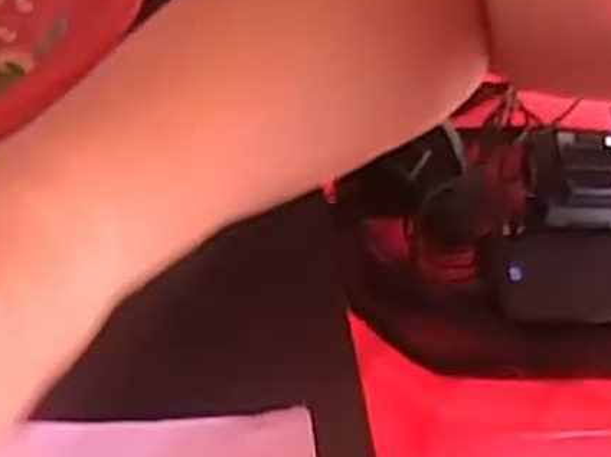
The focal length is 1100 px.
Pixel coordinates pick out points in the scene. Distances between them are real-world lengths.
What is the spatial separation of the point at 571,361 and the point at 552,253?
76 mm

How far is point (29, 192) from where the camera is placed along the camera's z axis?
10.36 inches

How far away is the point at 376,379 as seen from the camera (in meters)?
0.706

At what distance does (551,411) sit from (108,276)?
48.0 centimetres

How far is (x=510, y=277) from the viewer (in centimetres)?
72.8

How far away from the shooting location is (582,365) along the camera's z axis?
0.710 m

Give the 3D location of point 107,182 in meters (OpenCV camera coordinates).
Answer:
(-0.051, -0.012, 0.282)

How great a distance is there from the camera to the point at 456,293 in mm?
722

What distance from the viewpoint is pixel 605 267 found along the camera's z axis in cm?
74.4

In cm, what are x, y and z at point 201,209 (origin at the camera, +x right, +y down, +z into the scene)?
(-3.0, -0.5, 30.9)

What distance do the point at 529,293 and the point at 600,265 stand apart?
0.180 feet

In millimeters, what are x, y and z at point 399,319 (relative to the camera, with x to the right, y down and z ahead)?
(58, 56, 709)

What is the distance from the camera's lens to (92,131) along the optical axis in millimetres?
287

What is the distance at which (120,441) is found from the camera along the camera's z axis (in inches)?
12.96

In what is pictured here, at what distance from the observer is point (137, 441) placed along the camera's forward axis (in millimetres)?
330
